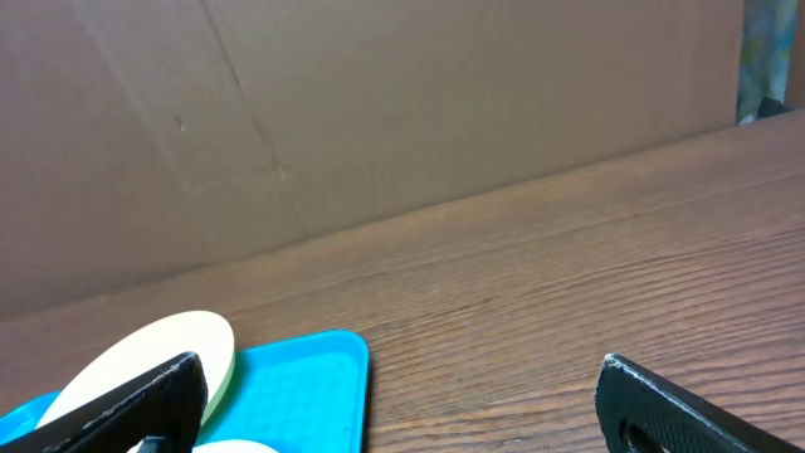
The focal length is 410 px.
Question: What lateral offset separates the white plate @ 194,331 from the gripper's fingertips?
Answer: 219 mm left

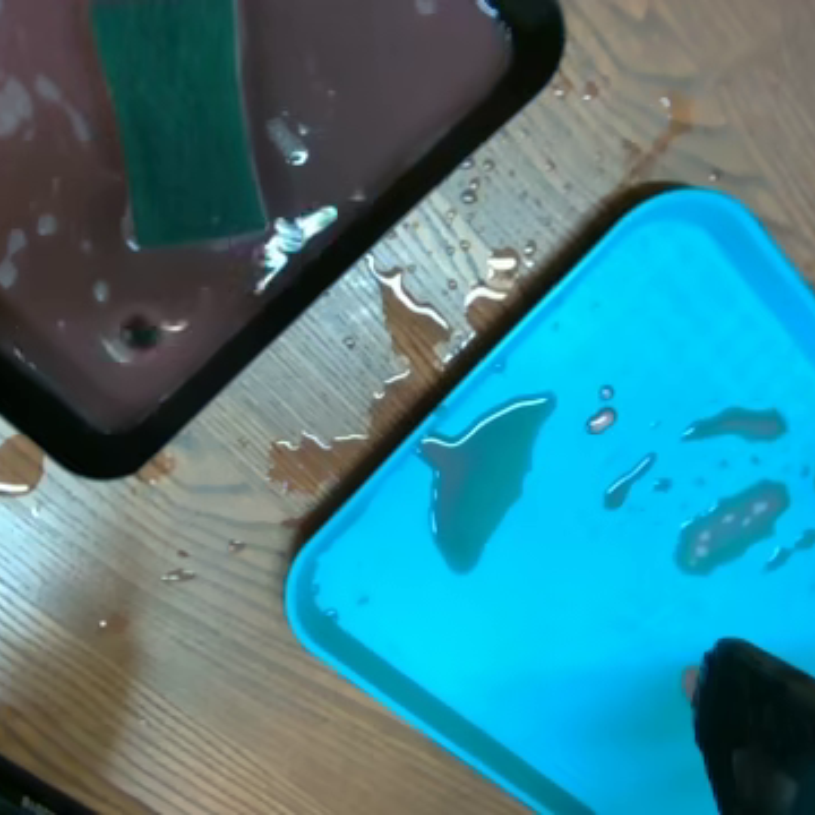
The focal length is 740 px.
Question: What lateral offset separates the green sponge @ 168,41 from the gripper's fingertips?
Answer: 64 mm left

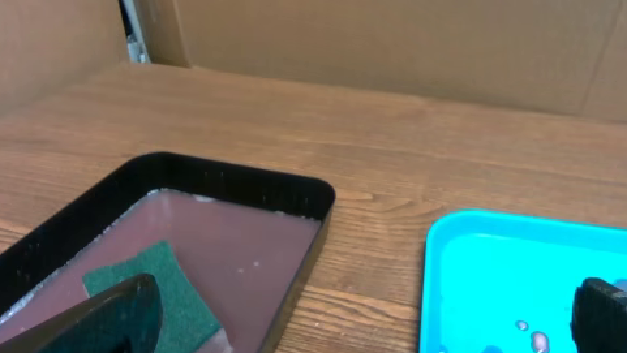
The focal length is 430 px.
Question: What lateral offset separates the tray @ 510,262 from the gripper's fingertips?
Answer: 113 mm right

